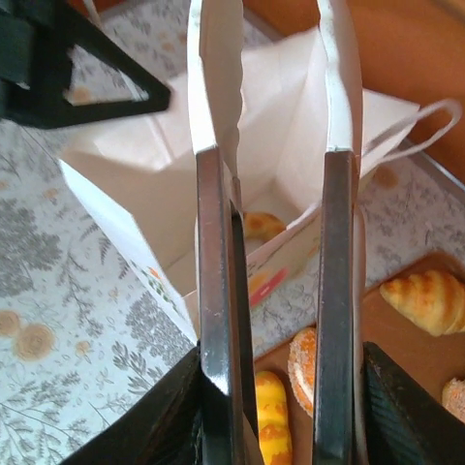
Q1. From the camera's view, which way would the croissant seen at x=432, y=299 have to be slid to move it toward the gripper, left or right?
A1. Left.

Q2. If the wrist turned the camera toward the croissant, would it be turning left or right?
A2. Right.

